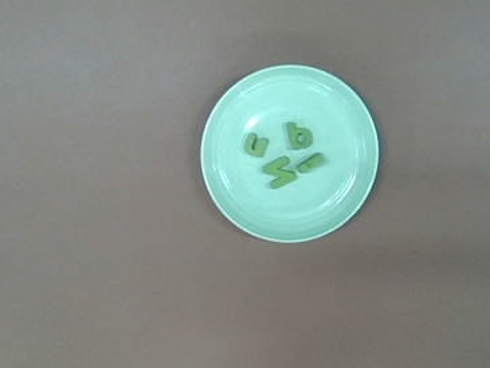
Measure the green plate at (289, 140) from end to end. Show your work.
Real size: about 19.8 cm
Edges: (211, 192), (368, 114)
Size in the image = sqrt((368 - 211)^2 + (192 - 114)^2) = 175 px
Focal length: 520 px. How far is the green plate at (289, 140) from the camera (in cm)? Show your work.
Depth = focal length * real size / size in the image = 520 * 19.8 / 175 = 58.8 cm
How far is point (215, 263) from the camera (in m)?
0.649
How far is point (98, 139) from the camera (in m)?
0.622
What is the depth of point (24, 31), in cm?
59.9
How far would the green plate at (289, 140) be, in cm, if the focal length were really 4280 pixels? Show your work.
Depth = focal length * real size / size in the image = 4280 * 19.8 / 175 = 484.3 cm
